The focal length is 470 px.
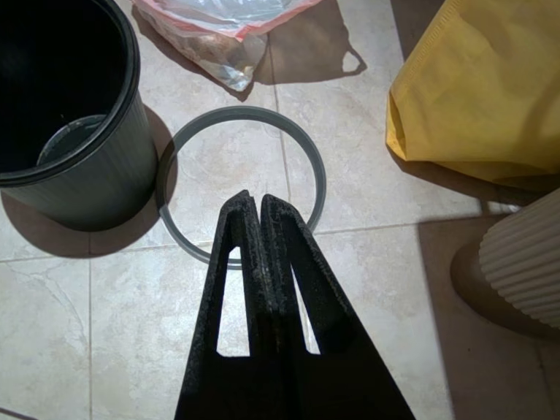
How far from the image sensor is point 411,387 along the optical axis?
0.647 m

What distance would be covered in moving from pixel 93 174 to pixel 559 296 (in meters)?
0.505

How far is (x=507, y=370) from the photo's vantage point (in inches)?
26.05

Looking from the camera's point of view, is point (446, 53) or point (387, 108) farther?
point (387, 108)

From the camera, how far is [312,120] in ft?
2.483

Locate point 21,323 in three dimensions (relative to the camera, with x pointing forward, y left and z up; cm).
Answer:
(63.0, 37.4, -16.4)

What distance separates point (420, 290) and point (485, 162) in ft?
0.633

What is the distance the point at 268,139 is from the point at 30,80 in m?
0.354

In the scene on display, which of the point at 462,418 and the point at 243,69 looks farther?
the point at 243,69

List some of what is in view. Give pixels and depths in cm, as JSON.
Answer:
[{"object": "new bag", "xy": [237, 0], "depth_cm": 67.1}, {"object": "black bin", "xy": [18, 73], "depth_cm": 59.2}]

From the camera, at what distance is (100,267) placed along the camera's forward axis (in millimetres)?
664

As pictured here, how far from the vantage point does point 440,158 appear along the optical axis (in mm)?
672

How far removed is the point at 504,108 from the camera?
0.569 meters

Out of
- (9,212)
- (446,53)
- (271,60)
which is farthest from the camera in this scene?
(271,60)

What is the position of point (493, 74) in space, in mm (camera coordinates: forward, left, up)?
(556, -234, 150)

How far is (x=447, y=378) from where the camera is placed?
65.3 centimetres

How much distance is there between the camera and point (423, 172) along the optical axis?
74.3cm

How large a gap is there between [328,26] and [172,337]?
56.3cm
